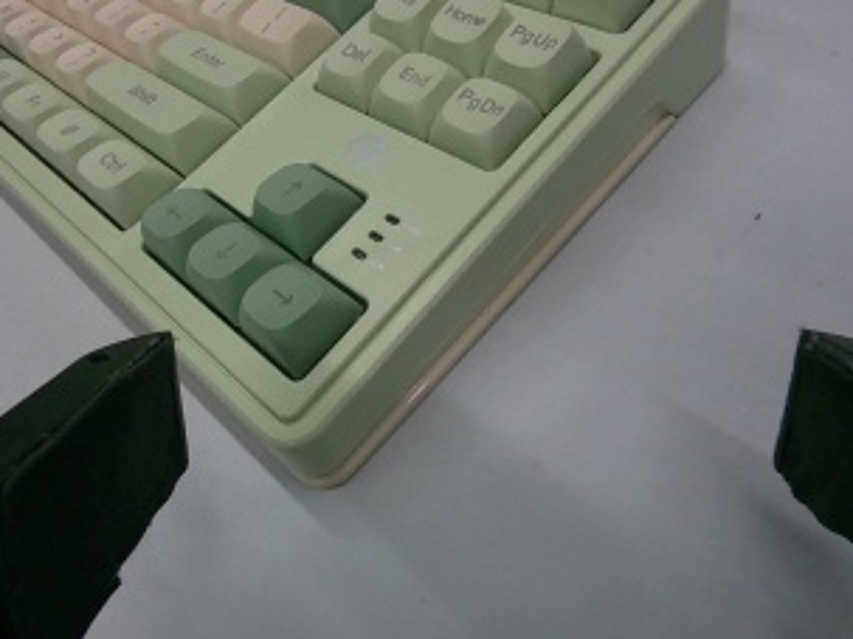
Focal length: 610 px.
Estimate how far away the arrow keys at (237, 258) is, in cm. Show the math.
Real span ≈ 1.7 cm
Endpoints: (203, 297), (260, 234)
Span in the image = sqrt((260 - 203)^2 + (297 - 234)^2) = 85 px
Distance from the camera = focal length * real span / span in the image = 610 * 1.7 / 85 = 12.2 cm
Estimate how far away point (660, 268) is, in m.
0.13
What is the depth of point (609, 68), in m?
0.13
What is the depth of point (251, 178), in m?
0.14
